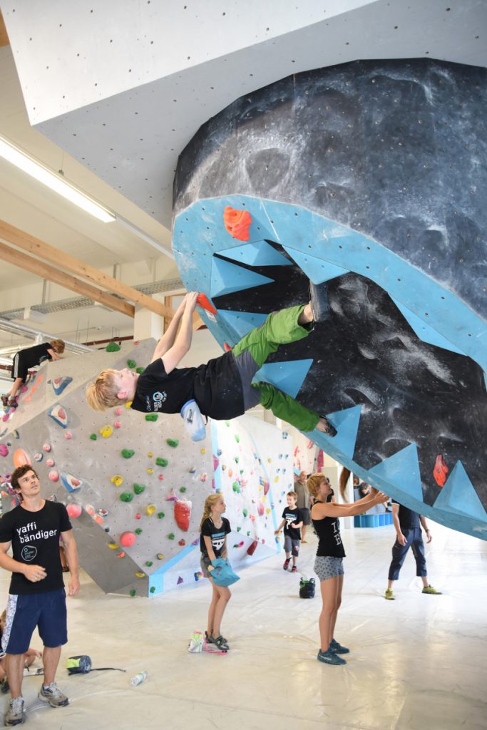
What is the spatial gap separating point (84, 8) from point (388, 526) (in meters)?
15.3

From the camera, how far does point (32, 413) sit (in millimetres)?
5586

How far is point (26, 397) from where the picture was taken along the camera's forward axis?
588 centimetres

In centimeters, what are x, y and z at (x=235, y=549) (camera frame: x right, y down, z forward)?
(-12, 278, 780)

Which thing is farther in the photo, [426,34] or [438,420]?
[438,420]

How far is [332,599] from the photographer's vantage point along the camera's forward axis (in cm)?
368

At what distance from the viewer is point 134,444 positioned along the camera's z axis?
19.1 ft

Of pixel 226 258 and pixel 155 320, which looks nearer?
pixel 226 258

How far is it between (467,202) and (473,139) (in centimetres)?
26

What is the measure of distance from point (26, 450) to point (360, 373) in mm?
4023

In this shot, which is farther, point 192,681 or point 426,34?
point 192,681

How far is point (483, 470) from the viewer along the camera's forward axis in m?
2.69

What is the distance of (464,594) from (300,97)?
568 centimetres

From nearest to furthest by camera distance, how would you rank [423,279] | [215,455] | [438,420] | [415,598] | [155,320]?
[423,279], [438,420], [415,598], [215,455], [155,320]

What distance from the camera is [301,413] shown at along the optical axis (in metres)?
3.06

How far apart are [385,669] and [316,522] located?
3.45ft

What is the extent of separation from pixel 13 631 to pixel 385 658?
100 inches

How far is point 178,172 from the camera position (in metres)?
2.41

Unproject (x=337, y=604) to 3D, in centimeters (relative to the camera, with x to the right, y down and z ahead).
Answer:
(68, 174, 374)

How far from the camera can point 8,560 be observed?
295 cm

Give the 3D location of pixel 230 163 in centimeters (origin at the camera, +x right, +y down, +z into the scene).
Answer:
(-5, -81, 208)

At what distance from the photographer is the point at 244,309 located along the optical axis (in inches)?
112

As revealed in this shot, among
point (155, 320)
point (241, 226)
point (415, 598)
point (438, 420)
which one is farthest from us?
point (155, 320)
